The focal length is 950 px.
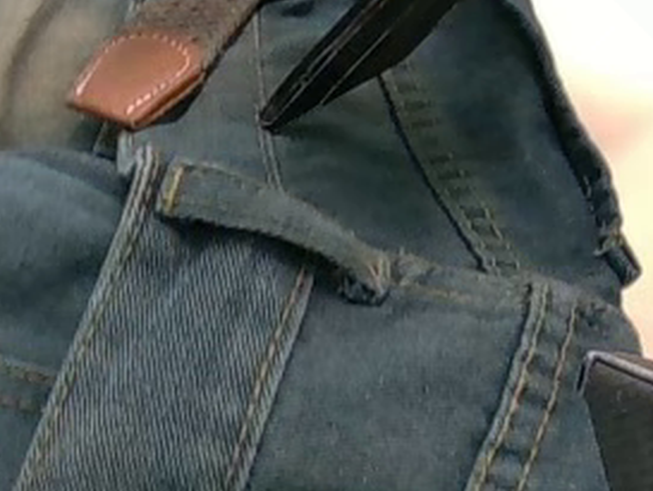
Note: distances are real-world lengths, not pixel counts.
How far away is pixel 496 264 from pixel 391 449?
0.07m

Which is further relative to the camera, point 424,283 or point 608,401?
point 424,283

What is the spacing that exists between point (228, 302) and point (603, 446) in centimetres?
13.4

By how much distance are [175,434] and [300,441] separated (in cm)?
2.8

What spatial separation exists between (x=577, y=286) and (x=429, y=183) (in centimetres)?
5.2

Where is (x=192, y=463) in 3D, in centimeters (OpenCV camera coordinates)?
(-3.0, 4.9, 20.5)

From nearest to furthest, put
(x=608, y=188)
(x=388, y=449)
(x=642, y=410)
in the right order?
1. (x=642, y=410)
2. (x=388, y=449)
3. (x=608, y=188)

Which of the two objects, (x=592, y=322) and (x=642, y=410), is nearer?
(x=642, y=410)

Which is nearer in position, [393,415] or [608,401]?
[608,401]

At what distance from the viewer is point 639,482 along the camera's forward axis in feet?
0.31

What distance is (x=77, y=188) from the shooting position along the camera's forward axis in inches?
9.56

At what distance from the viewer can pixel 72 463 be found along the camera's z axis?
0.20 m

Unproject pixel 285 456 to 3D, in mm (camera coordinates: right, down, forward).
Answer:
(-9, 48, 210)

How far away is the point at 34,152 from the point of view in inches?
10.20

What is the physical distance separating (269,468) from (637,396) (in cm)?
12.7

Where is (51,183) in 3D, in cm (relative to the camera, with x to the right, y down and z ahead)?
(-7.1, -1.6, 24.1)

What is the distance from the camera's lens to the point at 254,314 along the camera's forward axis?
0.22 meters

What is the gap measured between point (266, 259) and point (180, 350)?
33 mm

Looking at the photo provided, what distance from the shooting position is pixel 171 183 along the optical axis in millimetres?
236

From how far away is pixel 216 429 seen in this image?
20.9 cm

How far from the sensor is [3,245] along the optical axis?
0.742ft

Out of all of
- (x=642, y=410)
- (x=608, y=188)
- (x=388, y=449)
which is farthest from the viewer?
(x=608, y=188)

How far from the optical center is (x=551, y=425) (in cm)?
22.6
